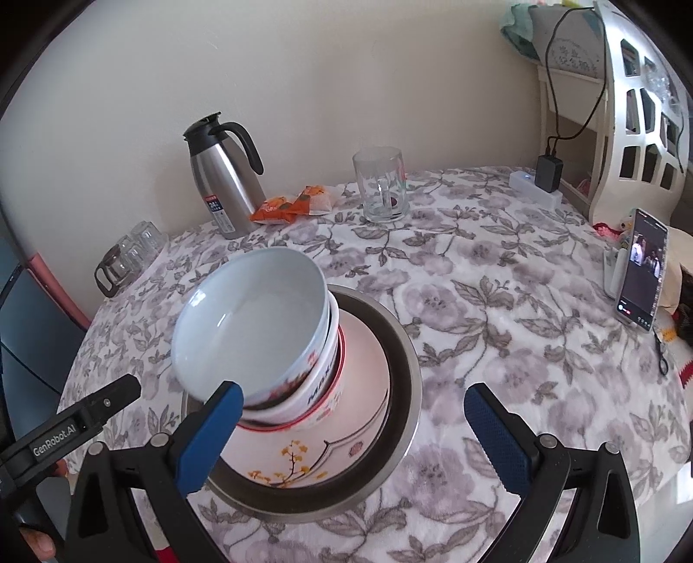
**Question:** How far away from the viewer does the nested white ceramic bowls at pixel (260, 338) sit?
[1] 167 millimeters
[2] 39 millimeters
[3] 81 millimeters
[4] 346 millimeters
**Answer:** 1

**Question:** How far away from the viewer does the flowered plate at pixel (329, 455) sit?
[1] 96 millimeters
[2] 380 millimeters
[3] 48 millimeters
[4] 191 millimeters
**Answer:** 4

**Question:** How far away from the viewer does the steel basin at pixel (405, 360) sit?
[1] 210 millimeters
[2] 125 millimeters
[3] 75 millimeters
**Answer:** 1

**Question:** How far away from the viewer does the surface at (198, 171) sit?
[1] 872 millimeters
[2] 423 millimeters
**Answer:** 2

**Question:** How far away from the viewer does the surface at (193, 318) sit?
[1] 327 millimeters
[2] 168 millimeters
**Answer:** 2

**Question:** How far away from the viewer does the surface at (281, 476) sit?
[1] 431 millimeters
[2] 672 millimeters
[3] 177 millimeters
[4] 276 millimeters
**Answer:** 3

